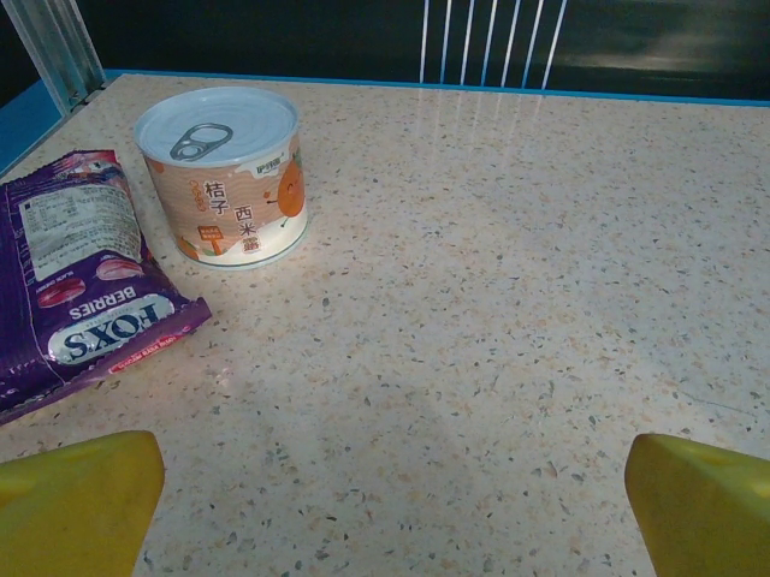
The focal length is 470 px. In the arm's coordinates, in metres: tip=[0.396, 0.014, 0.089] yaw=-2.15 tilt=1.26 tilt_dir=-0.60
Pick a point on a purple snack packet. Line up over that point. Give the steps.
Purple snack packet: at (89, 305)
Going straight down, the gripper lands at: (382, 569)
Error right in the image ~ -0.116 m
Error up in the image ~ 0.081 m
Image right, in the arm's axes = (cos(yaw), sin(yaw)) = (cos(-2.15), sin(-2.15)) = (-0.547, -0.837)
Image up, in the arm's axes = (-sin(yaw), cos(yaw)) = (0.837, -0.547)
Move = error right * image right + error up * image up = -0.116 * (-0.547, -0.837) + 0.081 * (0.837, -0.547) = (0.131, 0.053) m
New position = tip + move = (0.396, 0.014) + (0.131, 0.053) = (0.527, 0.067) m
Distance to move = sqrt(0.131**2 + 0.053**2) = 0.141 m
Lined up to begin with (within 0.02 m)? 0.141 >= 0.02, so no
